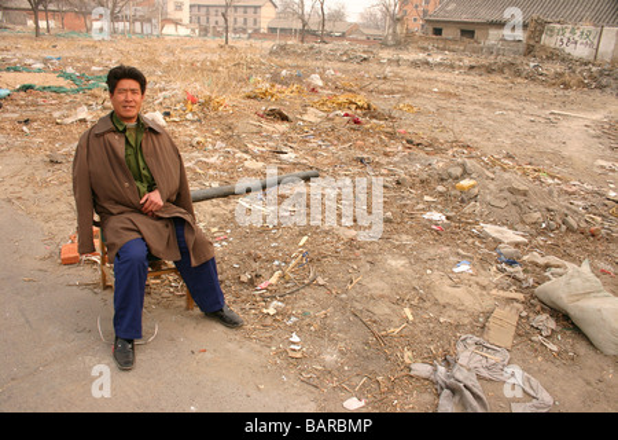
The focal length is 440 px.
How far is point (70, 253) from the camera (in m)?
3.270
